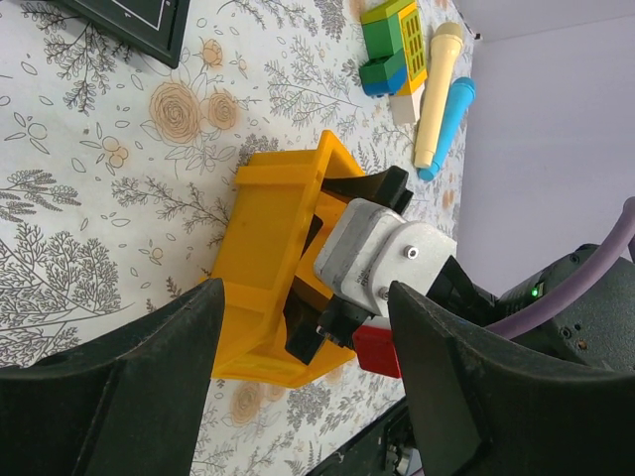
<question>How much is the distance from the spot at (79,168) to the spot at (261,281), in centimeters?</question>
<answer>My estimate is 12.1 cm.</answer>
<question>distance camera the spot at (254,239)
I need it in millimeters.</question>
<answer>The camera is 270 mm from the spot at (254,239).</answer>
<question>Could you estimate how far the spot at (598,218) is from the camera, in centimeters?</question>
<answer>75.2 cm or so.</answer>
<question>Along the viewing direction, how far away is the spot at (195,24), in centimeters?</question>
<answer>I'd say 26.1 cm.</answer>
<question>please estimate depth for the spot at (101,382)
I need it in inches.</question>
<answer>2.4 in or so.</answer>
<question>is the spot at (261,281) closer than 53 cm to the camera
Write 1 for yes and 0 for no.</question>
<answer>1</answer>
